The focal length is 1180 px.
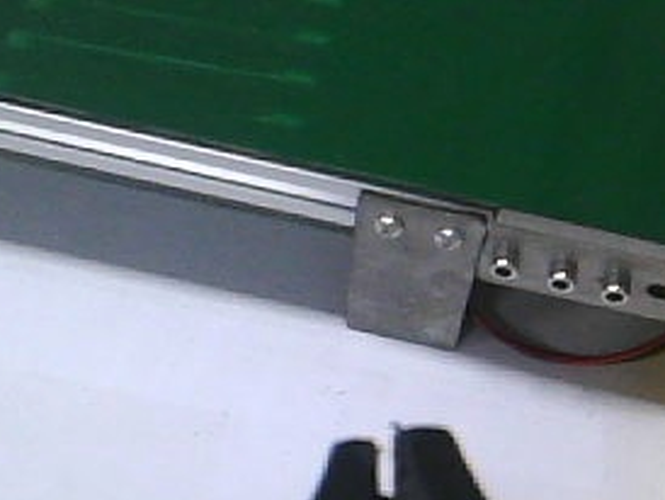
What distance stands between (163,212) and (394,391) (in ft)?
0.311

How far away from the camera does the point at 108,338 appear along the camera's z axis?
1.166 ft

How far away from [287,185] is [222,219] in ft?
0.248

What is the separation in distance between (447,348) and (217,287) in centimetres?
7.3

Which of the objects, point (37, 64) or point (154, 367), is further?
point (154, 367)

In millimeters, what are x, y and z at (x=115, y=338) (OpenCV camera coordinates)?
(-64, 26, 356)

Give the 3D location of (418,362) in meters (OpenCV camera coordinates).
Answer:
(0.026, 0.034, 0.355)

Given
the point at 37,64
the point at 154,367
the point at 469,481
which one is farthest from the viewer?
the point at 154,367

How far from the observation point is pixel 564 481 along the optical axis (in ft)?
1.101

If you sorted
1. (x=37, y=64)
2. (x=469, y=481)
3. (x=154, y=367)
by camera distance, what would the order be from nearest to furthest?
(x=469, y=481) < (x=37, y=64) < (x=154, y=367)

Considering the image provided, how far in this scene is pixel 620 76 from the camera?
0.323 metres

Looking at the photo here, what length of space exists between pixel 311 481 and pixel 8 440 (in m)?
0.084

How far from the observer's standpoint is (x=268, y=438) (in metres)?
0.340

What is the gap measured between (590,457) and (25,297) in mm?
173

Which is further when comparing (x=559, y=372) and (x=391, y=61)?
(x=559, y=372)

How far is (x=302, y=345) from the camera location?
1.171 feet

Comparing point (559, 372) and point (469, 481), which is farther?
point (559, 372)

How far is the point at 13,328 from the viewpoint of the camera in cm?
35.5

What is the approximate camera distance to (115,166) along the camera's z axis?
0.317 meters

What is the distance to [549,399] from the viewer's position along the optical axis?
0.350 meters

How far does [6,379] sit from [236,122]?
104 mm

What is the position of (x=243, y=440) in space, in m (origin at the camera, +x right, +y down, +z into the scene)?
(-0.025, 0.054, 0.340)

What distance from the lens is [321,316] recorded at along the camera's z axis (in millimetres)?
362
